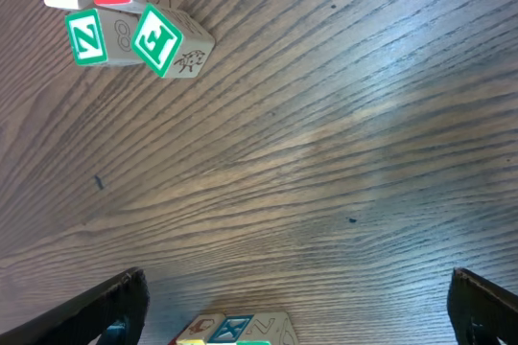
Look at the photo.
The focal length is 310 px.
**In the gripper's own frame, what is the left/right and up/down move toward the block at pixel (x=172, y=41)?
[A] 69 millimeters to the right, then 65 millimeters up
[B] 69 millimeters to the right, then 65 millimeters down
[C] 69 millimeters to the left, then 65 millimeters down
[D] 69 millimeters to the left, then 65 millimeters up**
D

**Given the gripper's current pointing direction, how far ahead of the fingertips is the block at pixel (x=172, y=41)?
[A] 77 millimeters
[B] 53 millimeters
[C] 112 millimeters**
C

